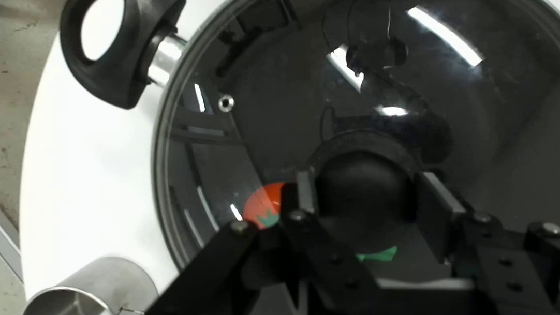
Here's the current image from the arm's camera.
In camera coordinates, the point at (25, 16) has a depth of 114.0 centimeters.
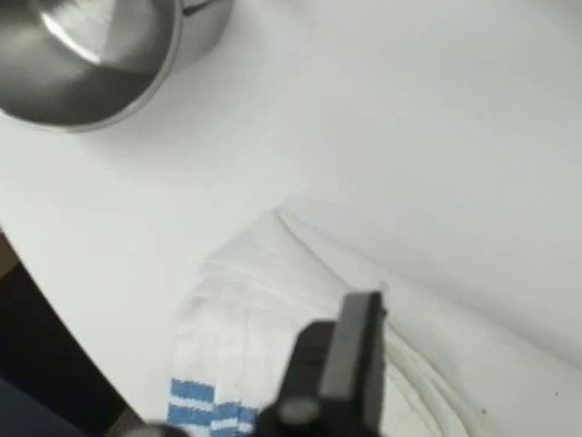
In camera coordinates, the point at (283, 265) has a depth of 36.9 centimeters.
